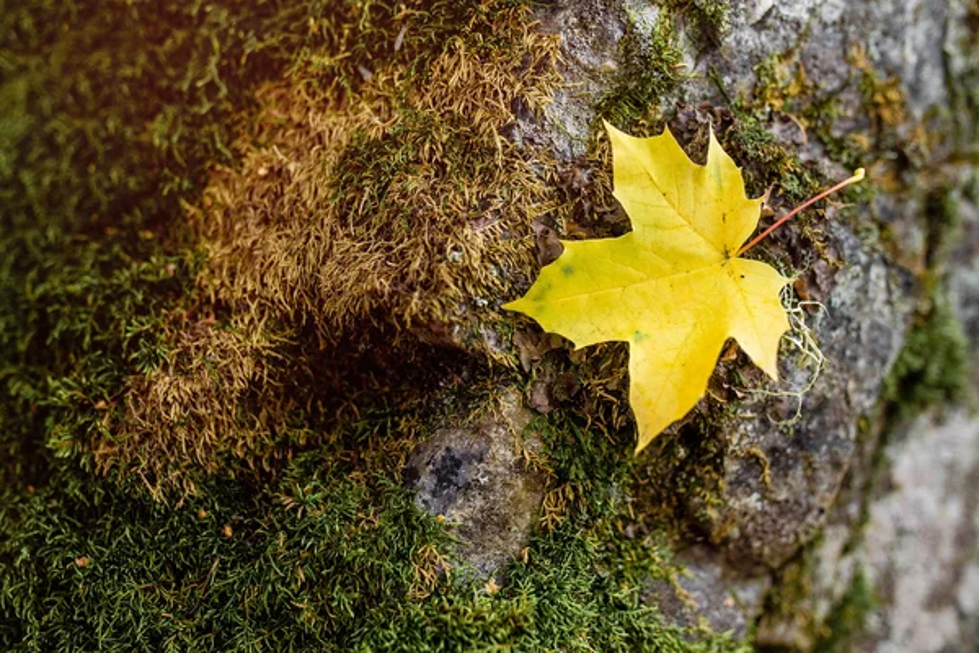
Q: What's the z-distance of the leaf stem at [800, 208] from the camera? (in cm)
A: About 33.7cm
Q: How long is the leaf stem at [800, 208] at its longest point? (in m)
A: About 0.050m
